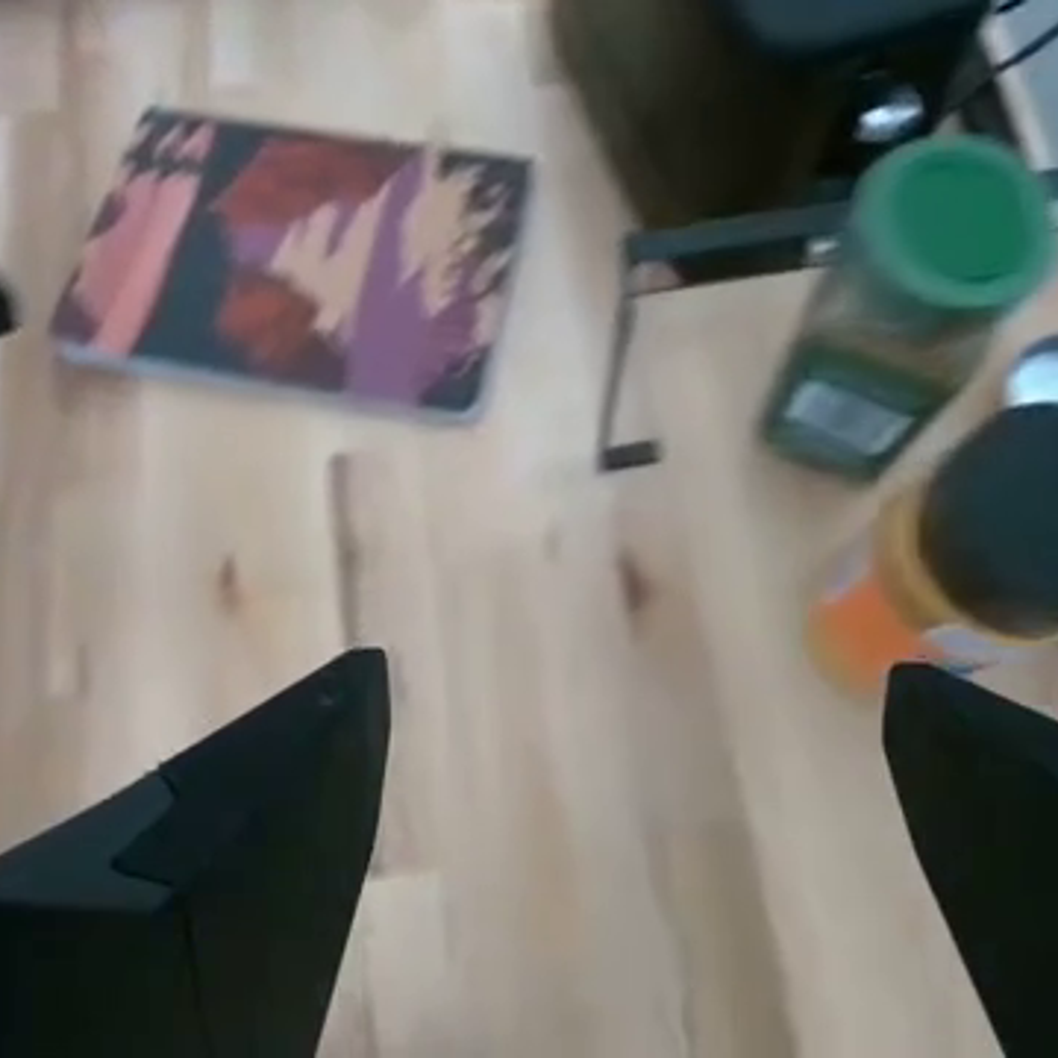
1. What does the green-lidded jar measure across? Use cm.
3.9
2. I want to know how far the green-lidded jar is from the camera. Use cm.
20.6
